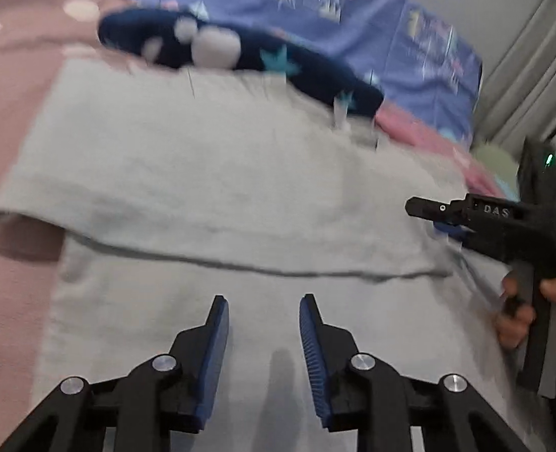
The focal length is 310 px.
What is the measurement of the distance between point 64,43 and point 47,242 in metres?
0.346

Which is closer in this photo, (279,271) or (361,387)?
(361,387)

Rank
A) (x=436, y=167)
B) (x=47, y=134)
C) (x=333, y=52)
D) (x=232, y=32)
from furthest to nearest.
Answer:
(x=333, y=52) → (x=436, y=167) → (x=232, y=32) → (x=47, y=134)

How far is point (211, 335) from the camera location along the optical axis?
9.0cm

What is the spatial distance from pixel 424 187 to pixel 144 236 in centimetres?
33.5

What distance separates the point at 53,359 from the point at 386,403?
0.110 metres

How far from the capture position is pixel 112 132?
0.541 ft

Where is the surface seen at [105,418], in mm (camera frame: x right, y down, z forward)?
(-42, 47, 57)

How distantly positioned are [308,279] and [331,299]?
1.7 cm

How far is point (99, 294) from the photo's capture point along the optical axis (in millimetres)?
107

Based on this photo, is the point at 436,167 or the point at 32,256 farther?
the point at 436,167

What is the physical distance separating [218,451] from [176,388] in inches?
1.88

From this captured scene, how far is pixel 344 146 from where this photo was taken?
32.3cm

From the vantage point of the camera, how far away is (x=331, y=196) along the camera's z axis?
0.770 feet

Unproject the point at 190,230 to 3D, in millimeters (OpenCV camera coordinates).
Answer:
(-44, 2, 151)

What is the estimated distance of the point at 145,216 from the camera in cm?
14.1

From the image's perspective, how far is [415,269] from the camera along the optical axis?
8.90 inches

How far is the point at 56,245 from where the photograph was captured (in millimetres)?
112

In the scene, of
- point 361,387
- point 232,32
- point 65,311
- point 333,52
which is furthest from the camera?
point 333,52

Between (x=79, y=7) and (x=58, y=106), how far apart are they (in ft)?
1.307

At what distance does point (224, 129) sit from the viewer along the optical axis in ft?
0.761

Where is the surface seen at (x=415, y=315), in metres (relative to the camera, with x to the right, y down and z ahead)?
(0.097, 0.062, 0.197)
